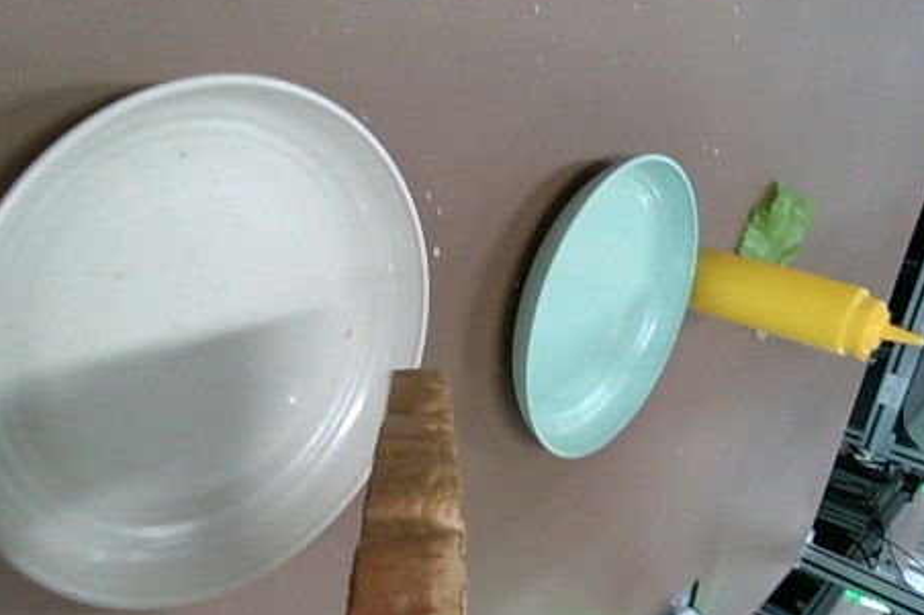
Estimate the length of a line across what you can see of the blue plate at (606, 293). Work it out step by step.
True span: about 19.6 cm
Edge pixels: (546, 446), (662, 156)
Apparent span = sqrt((662 - 546)^2 + (446 - 156)^2) = 312 px
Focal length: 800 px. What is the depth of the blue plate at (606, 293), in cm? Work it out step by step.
Depth = focal length * true span / apparent span = 800 * 19.6 / 312 = 50.3 cm
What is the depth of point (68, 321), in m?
0.256
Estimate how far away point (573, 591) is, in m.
0.700
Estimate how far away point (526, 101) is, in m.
0.410
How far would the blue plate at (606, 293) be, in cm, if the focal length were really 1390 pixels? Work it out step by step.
Depth = focal length * true span / apparent span = 1390 * 19.6 / 312 = 87.3 cm
